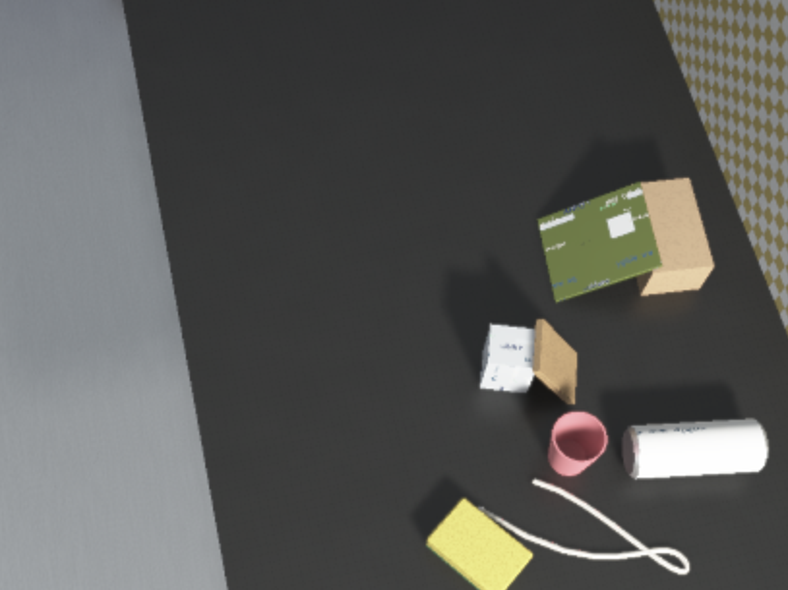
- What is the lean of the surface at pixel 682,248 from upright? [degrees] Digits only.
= 90
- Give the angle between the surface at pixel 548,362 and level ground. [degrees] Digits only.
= 55
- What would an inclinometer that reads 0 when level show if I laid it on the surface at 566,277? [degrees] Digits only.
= 30
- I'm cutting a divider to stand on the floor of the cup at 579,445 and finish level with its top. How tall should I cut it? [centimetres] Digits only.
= 6.1
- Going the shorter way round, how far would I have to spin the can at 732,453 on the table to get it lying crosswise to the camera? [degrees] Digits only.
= 5
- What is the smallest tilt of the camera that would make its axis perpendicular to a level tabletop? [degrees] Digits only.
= 26
